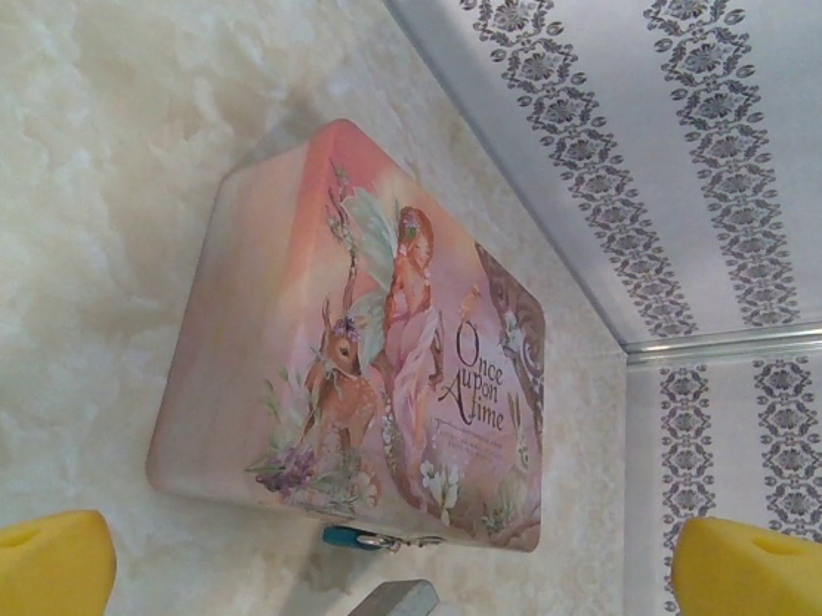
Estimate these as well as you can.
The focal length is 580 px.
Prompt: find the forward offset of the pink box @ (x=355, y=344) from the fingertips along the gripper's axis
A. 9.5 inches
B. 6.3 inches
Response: B.

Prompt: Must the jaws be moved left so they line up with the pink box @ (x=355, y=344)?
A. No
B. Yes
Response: B.

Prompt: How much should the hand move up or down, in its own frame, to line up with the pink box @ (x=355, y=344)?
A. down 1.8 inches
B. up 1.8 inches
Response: A.

